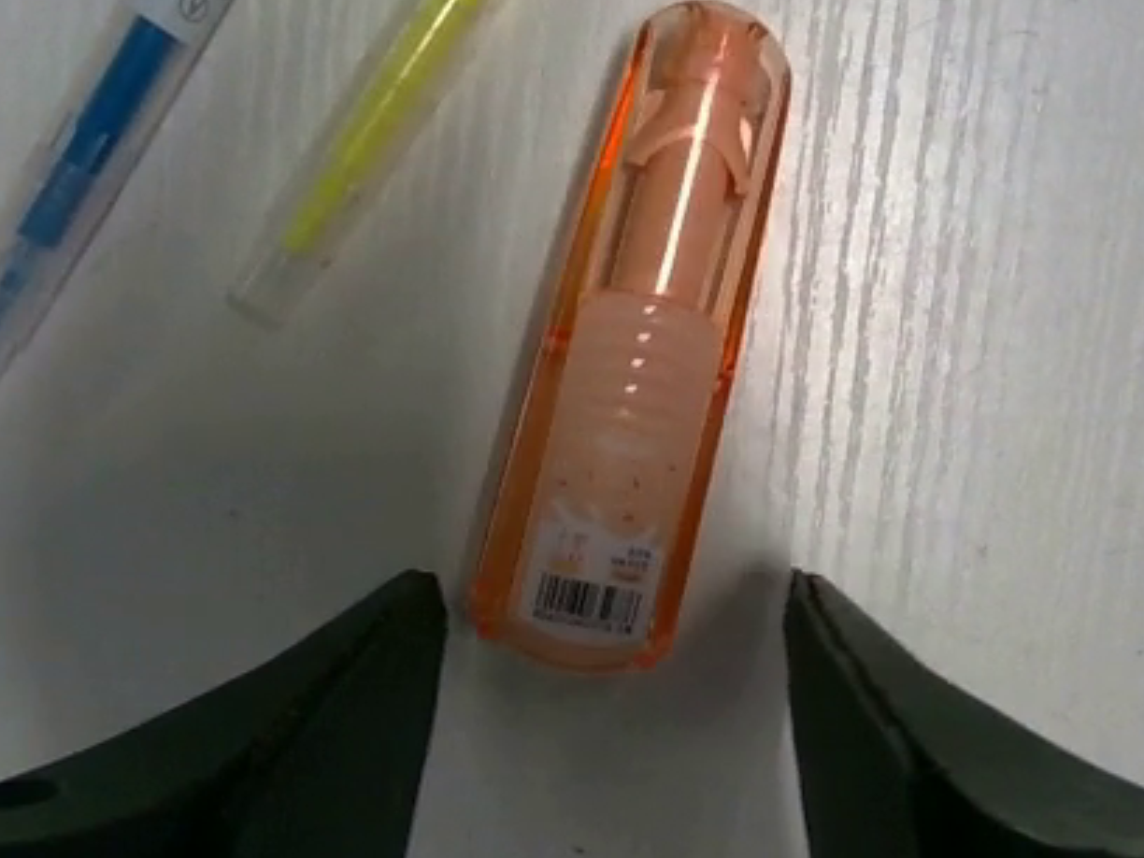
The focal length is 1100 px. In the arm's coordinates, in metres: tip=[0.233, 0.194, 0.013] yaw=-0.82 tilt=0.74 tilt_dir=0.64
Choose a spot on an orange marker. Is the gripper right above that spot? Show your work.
Orange marker: pixel (579, 587)
Where the gripper would land: (610, 598)
Gap right in the image ≈ -0.004 m
Gap up in the image ≈ 0.004 m
Image right, in the arm's axes = (cos(yaw), sin(yaw)) = (cos(-0.82), sin(-0.82)) = (0.682, -0.731)
Image up, in the arm's axes = (-sin(yaw), cos(yaw)) = (0.731, 0.682)
Move = gap right × image right + gap up × image up = -0.004 × (0.682, -0.731) + 0.004 × (0.731, 0.682) = (0.000, 0.006) m
New position = tip + move = (0.233, 0.194) + (0.000, 0.006) = (0.233, 0.200) m
Length of the move = √(0.000² + 0.006²) = 0.006 m
Lined up (within 0.02 m)? 0.006 < 0.02, so yes
